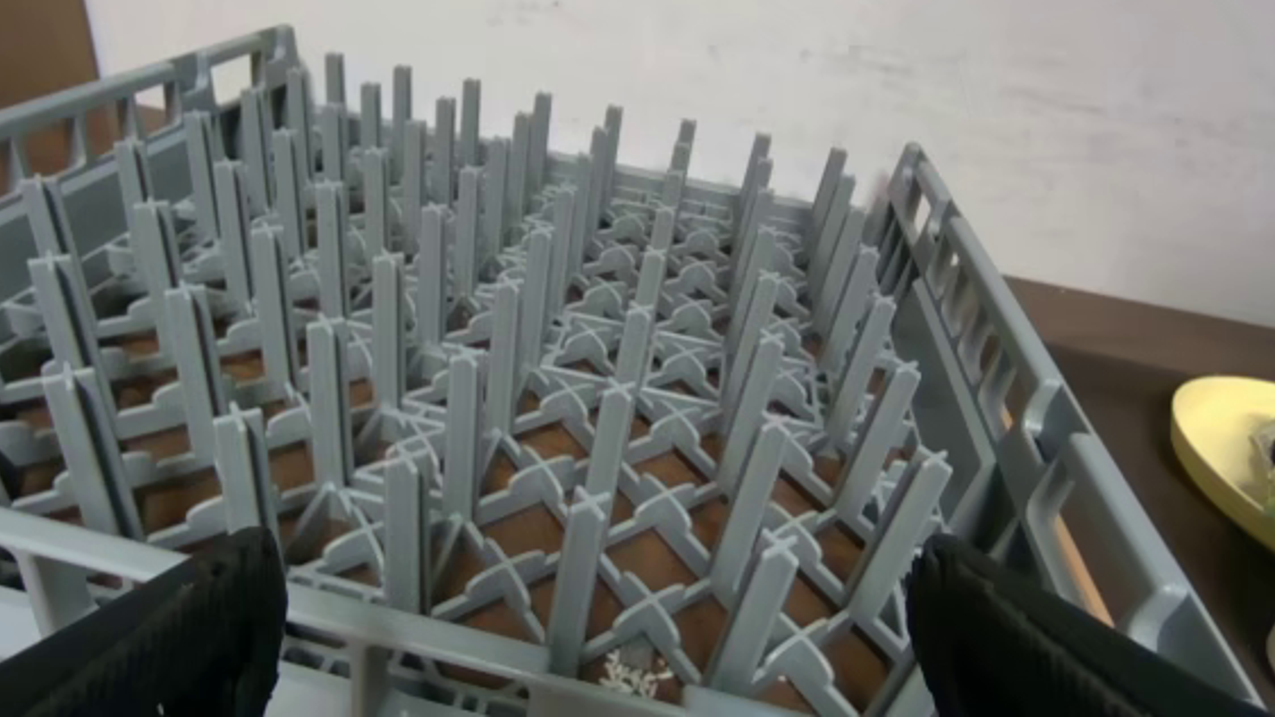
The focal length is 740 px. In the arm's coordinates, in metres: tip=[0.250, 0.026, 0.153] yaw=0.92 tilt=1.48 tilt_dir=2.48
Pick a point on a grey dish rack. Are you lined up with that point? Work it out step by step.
Grey dish rack: pixel (693, 377)
Where the gripper would land if lowered vertically: below the image
Gap right in the image ~ 0.070 m
Gap up in the image ~ 0.252 m
Image right, in the arm's axes = (cos(yaw), sin(yaw)) = (cos(0.92), sin(0.92)) = (0.606, 0.796)
Image up, in the arm's axes = (-sin(yaw), cos(yaw)) = (-0.796, 0.606)
Move = gap right * image right + gap up * image up = 0.070 * (0.606, 0.796) + 0.252 * (-0.796, 0.606) = (-0.158, 0.208) m
New position = tip + move = (0.250, 0.026) + (-0.158, 0.208) = (0.092, 0.234) m
Length of the move = sqrt((-0.158)**2 + 0.208**2) = 0.261 m
Lined up (within 0.02 m)? 0.261 >= 0.02, so no
